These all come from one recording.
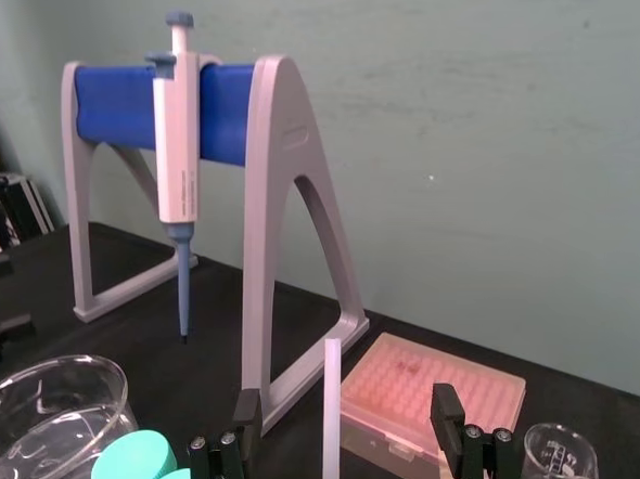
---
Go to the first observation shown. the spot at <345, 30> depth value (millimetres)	642
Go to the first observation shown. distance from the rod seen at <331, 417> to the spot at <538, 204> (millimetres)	528
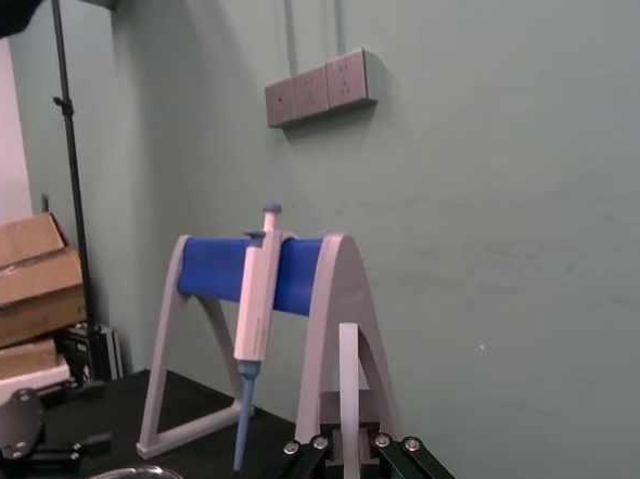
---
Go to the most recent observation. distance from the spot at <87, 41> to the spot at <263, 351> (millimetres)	1685
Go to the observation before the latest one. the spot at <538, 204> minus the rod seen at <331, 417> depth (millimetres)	417
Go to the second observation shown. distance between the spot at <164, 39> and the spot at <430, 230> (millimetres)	993
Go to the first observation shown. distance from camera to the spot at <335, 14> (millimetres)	640
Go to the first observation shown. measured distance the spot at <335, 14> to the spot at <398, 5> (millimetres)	101
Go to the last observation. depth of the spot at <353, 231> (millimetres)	838
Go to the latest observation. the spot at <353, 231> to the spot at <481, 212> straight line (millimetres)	255
